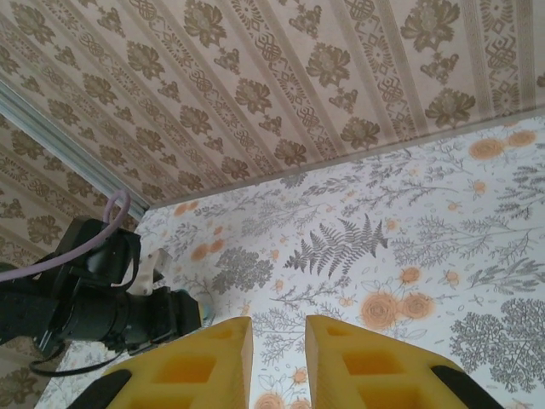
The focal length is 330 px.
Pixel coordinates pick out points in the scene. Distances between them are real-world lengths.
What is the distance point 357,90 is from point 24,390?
84.6 cm

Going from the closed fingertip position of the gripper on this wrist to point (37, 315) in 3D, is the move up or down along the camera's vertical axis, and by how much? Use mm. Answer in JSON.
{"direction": "down", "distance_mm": 65}

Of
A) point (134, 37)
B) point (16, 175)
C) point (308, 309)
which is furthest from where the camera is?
point (16, 175)

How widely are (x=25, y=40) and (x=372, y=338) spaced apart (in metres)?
0.78

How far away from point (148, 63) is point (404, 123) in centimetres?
44.6

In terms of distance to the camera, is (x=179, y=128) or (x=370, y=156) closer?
(x=370, y=156)

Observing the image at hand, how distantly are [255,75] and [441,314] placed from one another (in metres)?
0.43

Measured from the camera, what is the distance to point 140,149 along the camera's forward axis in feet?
2.48

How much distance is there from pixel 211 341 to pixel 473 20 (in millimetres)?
495

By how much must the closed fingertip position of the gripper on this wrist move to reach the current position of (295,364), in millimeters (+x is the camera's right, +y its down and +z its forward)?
(24, 157, 305)

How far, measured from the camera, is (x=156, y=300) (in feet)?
1.33

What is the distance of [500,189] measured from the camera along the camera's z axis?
0.40m

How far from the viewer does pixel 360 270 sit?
433 millimetres

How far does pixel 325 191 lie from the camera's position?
56.5cm

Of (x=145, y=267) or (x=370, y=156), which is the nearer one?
(x=145, y=267)

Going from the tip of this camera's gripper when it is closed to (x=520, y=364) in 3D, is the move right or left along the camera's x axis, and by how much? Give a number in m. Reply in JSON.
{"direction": "right", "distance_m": 0.216}

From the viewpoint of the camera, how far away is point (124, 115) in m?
0.68

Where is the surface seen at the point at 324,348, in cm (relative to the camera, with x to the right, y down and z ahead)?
(1.0, 3.1, 7.0)

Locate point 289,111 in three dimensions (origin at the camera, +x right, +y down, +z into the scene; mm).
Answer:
(25, -161, 578)

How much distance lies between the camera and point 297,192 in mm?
602

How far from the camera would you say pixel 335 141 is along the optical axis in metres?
0.60

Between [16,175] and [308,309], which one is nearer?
[308,309]

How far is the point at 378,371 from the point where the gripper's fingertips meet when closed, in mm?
30

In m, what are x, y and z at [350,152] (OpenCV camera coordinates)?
(0.140, -0.095, 0.616)

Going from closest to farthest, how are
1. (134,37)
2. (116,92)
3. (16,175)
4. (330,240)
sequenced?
(330,240) → (134,37) → (116,92) → (16,175)

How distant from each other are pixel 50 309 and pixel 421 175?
1.559 ft

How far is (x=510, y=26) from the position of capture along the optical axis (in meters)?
0.40
